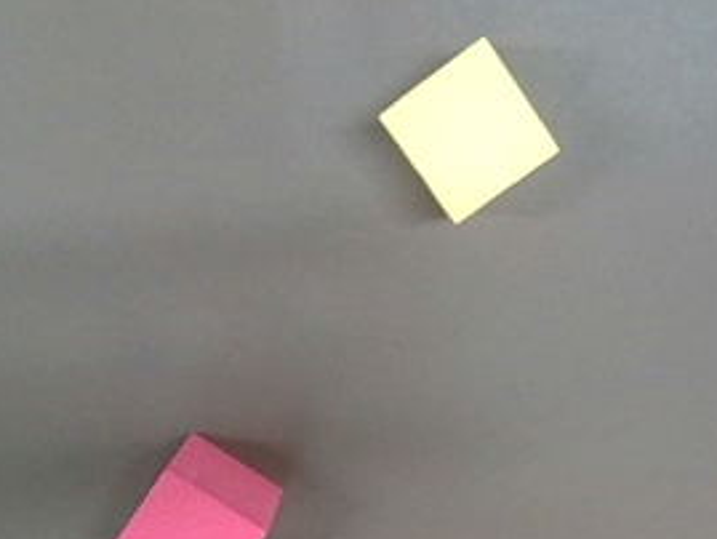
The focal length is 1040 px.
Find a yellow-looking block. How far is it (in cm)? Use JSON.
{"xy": [470, 132], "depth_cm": 47.9}
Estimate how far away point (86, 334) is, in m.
0.552
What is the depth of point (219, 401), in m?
0.567
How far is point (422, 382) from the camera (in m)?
0.570
